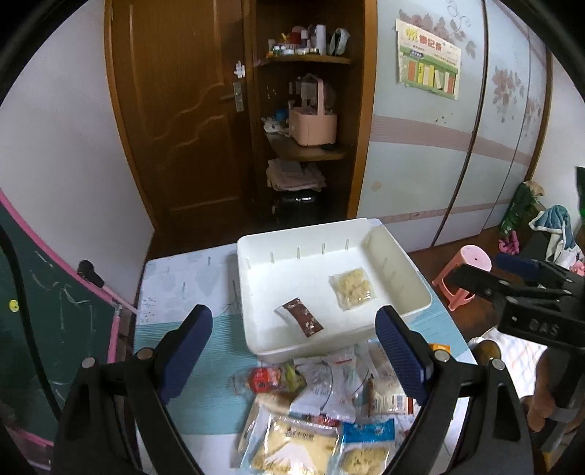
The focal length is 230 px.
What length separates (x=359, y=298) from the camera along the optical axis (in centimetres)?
40.2

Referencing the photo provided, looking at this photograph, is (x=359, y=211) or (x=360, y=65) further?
(x=359, y=211)

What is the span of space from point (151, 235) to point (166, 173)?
19.52 inches

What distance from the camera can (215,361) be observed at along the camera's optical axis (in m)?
0.34

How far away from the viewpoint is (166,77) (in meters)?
0.84

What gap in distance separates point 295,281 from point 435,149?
972mm

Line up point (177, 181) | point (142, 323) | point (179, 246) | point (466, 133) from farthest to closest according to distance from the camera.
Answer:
1. point (179, 246)
2. point (177, 181)
3. point (466, 133)
4. point (142, 323)

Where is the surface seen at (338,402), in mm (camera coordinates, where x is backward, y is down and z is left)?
(-236, 200, -61)

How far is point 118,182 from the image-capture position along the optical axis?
0.99 meters

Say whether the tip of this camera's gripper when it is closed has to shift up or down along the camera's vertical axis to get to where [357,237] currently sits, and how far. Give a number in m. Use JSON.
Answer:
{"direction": "up", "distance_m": 0.059}

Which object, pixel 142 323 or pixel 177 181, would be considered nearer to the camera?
pixel 142 323

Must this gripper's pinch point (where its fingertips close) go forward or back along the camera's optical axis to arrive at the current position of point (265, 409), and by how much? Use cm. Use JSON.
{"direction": "forward", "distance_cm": 13.7}

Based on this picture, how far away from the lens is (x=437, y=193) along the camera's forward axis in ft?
3.50

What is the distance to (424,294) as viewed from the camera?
34.3 cm

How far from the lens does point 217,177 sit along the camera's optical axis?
1376mm

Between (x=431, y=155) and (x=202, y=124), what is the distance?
1269 mm

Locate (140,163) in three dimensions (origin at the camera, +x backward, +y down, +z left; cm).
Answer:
(-114.8, -54.7, 97.4)

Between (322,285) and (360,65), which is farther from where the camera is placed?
(360,65)

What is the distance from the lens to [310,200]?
1.19 m

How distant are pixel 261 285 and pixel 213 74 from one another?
1.20 m

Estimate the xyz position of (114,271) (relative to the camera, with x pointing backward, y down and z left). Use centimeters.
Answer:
(-90.6, 12.2, 92.5)

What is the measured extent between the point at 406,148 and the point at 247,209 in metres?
1.13

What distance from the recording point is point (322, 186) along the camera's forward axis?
116.1 centimetres

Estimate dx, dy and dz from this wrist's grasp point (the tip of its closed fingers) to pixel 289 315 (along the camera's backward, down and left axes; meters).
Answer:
(-0.271, 0.090, 0.004)

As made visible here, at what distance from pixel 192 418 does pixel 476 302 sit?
159.0 cm

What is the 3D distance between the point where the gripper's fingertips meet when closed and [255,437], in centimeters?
24.5

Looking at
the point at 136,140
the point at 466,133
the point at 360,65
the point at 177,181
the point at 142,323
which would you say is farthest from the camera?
the point at 177,181
